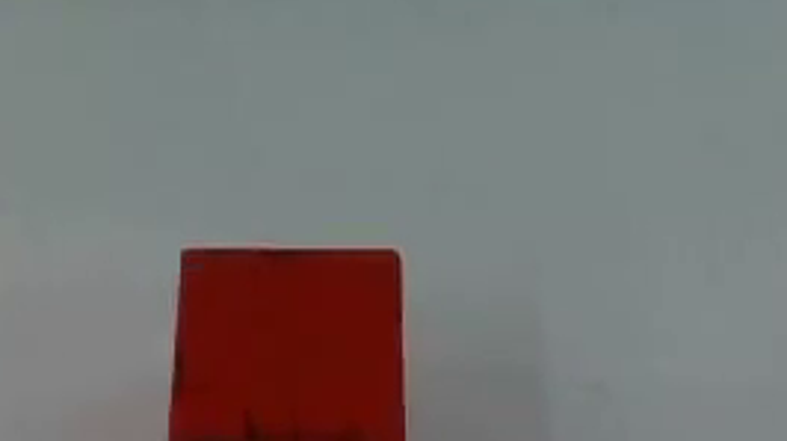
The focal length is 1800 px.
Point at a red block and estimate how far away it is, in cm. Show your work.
Pixel: (291, 335)
Opposite edges: (173, 395), (403, 395)
Apparent size = 403 - 173 = 230 px
Real size ≈ 4.8 cm
Distance from the camera = focal length · real size / apparent size = 1800 · 4.8 / 230 = 37.6 cm
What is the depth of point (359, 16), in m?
0.514
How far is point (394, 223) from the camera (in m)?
0.468
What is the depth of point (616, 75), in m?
0.501
